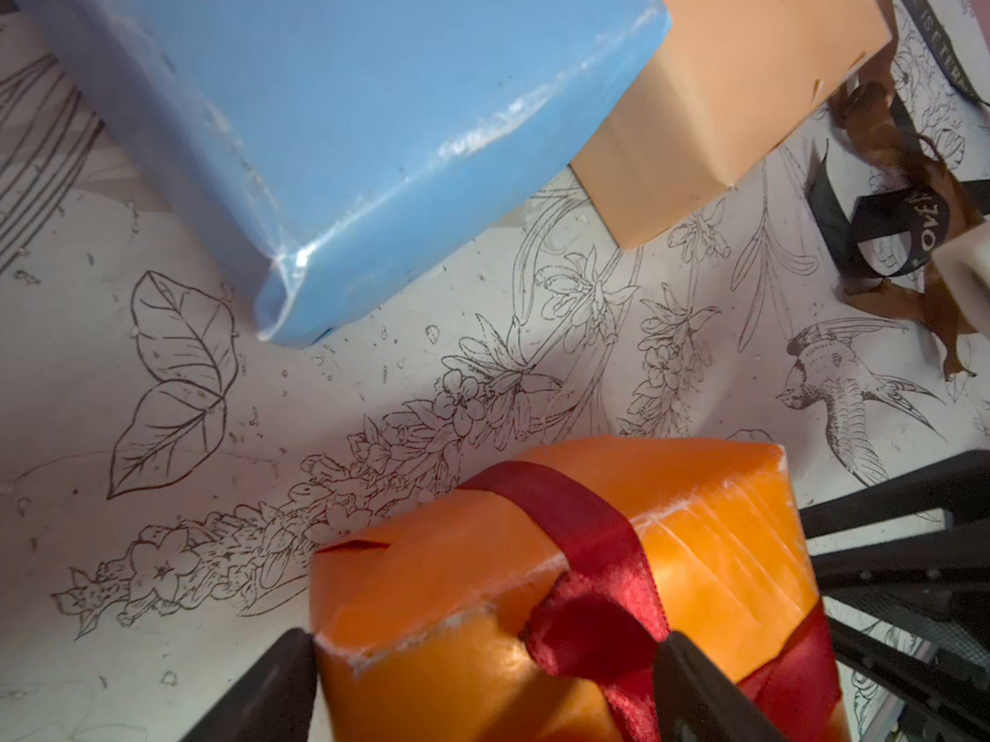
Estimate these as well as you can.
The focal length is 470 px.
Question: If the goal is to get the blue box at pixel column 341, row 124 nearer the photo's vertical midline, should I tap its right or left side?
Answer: Left

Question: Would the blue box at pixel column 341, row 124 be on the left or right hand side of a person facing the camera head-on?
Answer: Right

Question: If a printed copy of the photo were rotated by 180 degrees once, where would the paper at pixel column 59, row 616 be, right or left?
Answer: Right

